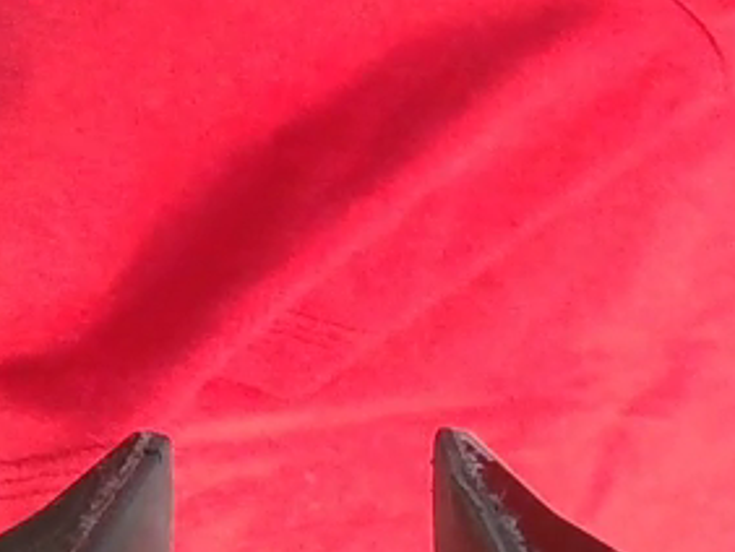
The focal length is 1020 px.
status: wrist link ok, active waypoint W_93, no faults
Work out how far pixel (553, 84) is from the camera's viewpoint. Give it in inches. Answer in JSON. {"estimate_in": 10.0}
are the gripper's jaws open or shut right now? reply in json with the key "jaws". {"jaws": "open"}
How far back from the lens is pixel (647, 347)? Give it in inches. Answer in JSON. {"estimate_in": 12.6}
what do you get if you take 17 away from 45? 28
Which is closest to the camera between pixel (24, 50) and pixel (353, 483)? Answer in JSON. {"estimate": "pixel (24, 50)"}
Depth estimate for the point at pixel (488, 167), please. Give it in inches. Answer in JSON. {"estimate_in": 10.1}
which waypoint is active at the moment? the active waypoint is W_93.
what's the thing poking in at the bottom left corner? it looks like one of the gripper's own fingers, grey with a worn edge.
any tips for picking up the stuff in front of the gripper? pinch a raised fold and lift gently
